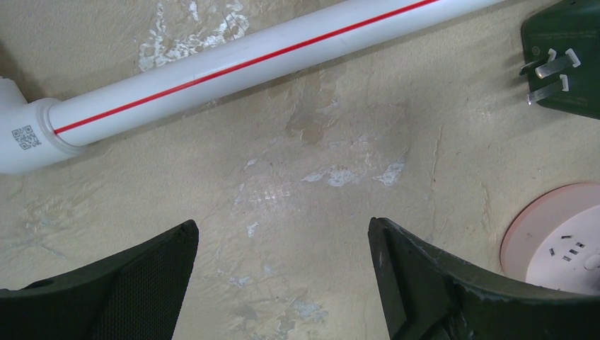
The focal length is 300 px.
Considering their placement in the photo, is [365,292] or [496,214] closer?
[496,214]

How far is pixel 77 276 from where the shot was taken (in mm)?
78

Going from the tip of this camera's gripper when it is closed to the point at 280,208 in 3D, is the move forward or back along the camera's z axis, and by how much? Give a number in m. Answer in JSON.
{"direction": "forward", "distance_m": 0.067}

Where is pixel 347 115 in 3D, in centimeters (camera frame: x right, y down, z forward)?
(2.7, -3.6, 19.3)

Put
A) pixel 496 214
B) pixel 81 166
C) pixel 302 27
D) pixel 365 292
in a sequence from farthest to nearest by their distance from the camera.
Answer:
pixel 365 292 > pixel 496 214 > pixel 81 166 > pixel 302 27

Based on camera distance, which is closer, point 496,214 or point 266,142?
point 266,142

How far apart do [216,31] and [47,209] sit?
16.6 centimetres

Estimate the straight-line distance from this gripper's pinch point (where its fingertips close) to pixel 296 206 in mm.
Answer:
67

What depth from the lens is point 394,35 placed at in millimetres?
158

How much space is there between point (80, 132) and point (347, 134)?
15.0 centimetres

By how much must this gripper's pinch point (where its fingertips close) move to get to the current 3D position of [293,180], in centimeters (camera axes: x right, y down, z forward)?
(0.1, -1.9, 5.9)

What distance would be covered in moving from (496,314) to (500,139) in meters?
0.186

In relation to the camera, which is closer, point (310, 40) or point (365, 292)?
point (310, 40)

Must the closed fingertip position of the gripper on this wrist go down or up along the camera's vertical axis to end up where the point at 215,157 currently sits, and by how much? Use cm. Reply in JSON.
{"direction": "up", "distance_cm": 3.4}

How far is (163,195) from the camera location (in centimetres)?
20.5

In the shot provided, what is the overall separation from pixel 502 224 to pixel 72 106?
0.294 m

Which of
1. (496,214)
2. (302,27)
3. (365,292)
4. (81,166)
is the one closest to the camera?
(302,27)

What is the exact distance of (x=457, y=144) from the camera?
205mm

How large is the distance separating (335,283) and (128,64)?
210 millimetres

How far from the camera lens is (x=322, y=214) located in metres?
0.219

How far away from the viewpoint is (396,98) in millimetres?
191

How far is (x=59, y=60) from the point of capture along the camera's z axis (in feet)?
0.556

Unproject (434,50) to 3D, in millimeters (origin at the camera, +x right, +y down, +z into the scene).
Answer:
(78, -73, 181)

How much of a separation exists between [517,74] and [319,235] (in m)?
0.168

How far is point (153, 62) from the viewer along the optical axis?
0.173m

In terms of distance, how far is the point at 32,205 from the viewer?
202mm

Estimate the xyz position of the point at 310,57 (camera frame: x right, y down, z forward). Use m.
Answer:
(0.003, -0.059, 0.154)
